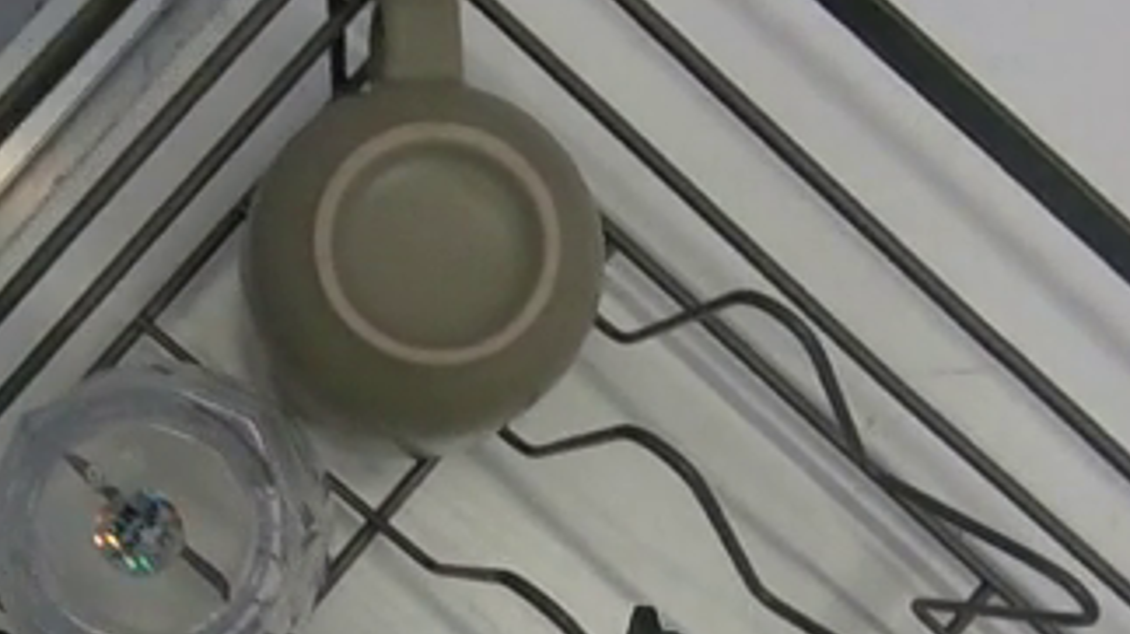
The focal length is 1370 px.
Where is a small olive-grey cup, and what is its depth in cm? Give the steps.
Location: (428, 267)
Endpoints: (323, 110), (516, 415)
Size in the image = sqrt((516 - 323)^2 + (415 - 110)^2) = 361 px
Physical size ≈ 5.9 cm
Distance from the camera = focal length * physical size / size in the image = 1370 * 5.9 / 361 = 22.4 cm
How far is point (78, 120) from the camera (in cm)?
29.3
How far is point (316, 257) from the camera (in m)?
0.218
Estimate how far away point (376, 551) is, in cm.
29.7
